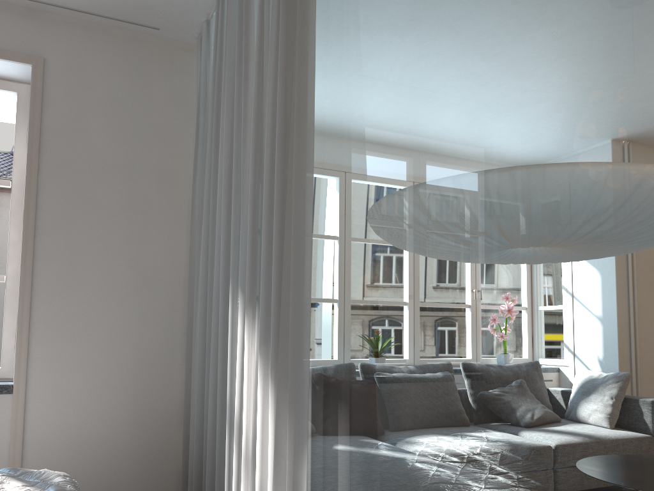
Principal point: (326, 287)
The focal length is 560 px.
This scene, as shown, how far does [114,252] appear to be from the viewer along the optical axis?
3.11 meters

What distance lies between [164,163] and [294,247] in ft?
6.24

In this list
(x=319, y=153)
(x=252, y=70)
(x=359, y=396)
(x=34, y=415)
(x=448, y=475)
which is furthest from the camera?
(x=34, y=415)

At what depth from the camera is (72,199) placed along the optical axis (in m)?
3.04

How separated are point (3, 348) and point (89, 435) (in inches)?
26.5

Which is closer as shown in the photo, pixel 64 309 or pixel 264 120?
pixel 264 120

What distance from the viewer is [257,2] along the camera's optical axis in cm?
227

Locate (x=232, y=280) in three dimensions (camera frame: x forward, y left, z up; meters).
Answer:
(2.24, 0.38, 0.03)

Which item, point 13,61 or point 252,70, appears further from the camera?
point 13,61

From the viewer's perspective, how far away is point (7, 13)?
9.75 ft

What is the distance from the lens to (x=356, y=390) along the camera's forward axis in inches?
59.8

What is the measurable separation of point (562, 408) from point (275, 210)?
1.18m

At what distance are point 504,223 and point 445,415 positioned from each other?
41 cm

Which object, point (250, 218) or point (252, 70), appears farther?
point (252, 70)

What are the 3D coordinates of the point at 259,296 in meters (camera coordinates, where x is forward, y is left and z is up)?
(2.10, 0.25, -0.03)

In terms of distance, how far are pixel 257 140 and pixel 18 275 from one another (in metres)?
1.83

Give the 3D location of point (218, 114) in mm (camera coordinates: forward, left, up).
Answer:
(2736, 524, 842)

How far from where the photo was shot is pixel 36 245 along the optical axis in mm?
2948

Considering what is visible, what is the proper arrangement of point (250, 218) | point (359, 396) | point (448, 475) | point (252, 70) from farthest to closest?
point (252, 70) → point (250, 218) → point (359, 396) → point (448, 475)

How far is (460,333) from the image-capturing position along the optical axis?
113 cm

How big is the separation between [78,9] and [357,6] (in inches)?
82.0

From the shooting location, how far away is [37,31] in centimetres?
303

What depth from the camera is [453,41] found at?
1.19 metres
